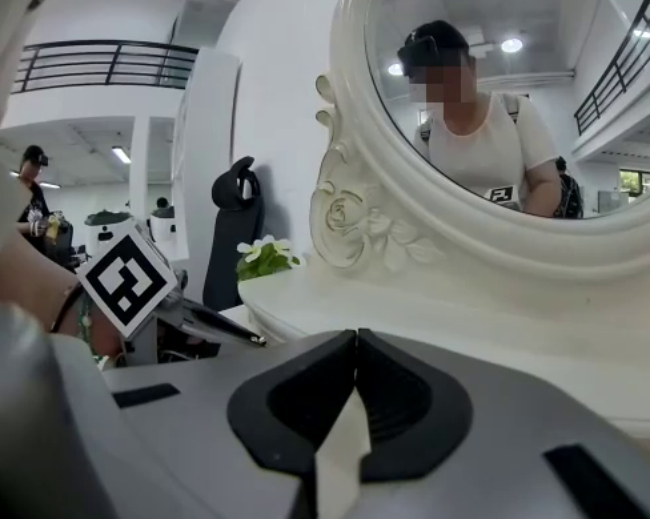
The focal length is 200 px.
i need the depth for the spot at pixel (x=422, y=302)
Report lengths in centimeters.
About 21.2 cm
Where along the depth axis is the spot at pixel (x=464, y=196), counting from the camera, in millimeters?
About 150 mm
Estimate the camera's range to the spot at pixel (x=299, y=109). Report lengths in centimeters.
About 47.2 cm
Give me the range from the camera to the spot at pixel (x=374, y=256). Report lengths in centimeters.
About 25.6 cm
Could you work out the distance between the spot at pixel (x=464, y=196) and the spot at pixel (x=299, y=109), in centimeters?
About 52.4 cm
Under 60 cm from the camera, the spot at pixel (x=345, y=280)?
Yes
